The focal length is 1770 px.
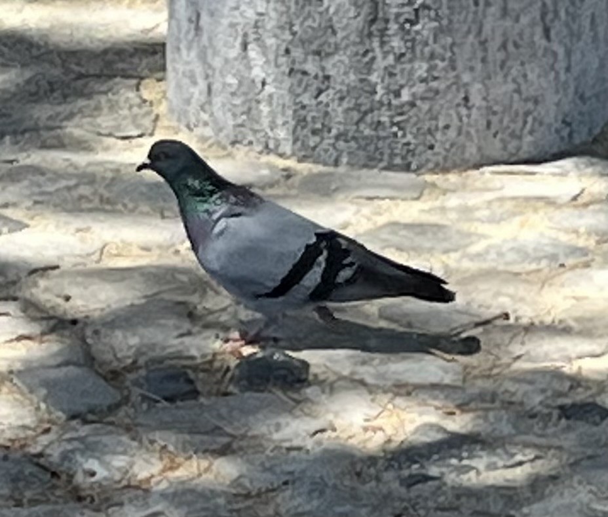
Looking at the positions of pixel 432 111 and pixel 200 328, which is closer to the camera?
pixel 200 328

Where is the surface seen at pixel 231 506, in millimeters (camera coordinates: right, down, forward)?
(-133, 458, 3270)

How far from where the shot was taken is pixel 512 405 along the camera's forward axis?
3670 millimetres

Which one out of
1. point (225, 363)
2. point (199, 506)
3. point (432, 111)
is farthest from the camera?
point (432, 111)

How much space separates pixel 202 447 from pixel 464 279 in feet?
3.46

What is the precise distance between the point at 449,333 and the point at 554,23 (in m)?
1.42

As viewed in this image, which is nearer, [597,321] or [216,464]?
[216,464]

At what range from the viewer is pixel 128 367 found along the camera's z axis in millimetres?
3820

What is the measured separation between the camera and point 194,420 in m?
3.60

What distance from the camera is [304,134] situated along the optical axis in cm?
512

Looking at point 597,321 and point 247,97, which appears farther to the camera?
point 247,97

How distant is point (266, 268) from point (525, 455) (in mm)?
680

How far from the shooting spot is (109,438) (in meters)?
3.52

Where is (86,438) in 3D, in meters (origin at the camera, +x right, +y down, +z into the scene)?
(-0.43, 0.36, 3.52)

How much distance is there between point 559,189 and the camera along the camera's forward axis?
4.95 m

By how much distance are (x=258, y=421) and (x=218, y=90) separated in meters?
1.85

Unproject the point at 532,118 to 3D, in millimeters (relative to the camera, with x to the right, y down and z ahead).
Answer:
(663, -407, 5152)

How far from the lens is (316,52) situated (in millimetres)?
5016

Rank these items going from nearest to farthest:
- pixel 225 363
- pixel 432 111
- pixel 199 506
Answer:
pixel 199 506
pixel 225 363
pixel 432 111

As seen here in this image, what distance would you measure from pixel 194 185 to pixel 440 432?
2.60 feet

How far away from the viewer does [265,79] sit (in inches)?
202

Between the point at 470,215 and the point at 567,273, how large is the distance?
464mm

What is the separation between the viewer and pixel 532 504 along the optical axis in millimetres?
3268
